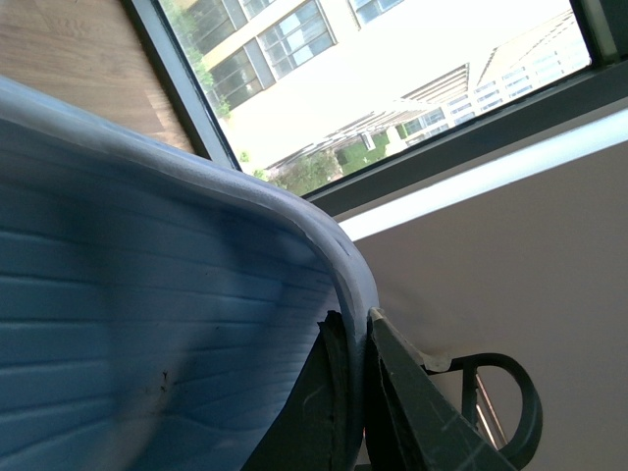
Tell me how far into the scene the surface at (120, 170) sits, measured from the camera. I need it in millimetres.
About 84 mm
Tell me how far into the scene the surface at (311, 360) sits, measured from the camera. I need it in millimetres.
About 78 mm
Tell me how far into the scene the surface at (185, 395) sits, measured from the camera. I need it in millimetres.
About 140 mm
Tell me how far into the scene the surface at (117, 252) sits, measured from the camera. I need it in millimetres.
About 112 mm
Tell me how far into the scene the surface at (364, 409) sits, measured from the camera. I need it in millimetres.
About 84 mm
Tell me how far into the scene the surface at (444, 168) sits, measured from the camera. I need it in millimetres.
About 613 mm
